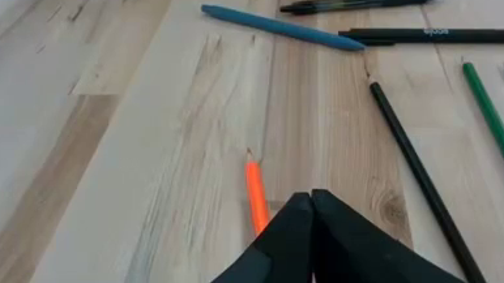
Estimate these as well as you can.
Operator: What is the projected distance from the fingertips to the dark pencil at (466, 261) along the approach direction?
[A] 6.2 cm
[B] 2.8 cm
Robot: A
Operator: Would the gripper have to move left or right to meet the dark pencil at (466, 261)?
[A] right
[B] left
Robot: A
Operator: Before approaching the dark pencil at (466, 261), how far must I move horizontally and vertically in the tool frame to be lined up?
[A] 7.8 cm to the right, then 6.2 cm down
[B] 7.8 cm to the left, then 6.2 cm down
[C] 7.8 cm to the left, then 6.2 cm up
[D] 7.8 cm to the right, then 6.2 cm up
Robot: A
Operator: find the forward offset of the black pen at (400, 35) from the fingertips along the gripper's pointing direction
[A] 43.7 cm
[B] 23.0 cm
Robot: B
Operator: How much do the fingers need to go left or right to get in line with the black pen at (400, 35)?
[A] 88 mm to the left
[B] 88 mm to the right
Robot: B
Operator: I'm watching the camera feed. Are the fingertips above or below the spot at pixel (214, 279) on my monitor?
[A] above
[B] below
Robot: A
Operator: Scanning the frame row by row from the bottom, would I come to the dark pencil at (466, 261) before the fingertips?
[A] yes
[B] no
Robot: A
